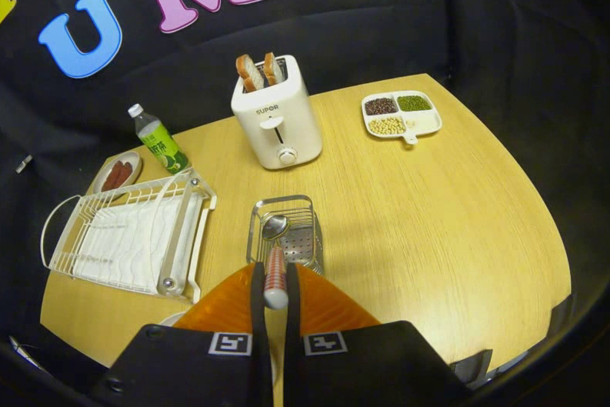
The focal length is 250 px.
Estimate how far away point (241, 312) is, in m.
0.09
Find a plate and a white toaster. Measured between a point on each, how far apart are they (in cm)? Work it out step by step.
Plate: at (129, 156), depth: about 67.4 cm
White toaster: at (273, 110), depth: about 36.8 cm
Offset across the image: about 44.9 cm
Depth offset = 67.4 - 36.8 = 30.6 cm
Distance = sqrt(offset across the image^2 + depth offset^2) = sqrt(44.9^2 + 30.6^2) = 54.3 cm
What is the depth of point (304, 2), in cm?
51.5
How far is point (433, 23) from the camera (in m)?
0.55
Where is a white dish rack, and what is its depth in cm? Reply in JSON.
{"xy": [133, 231], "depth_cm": 44.7}
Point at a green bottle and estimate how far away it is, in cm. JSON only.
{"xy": [150, 129], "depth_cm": 46.8}
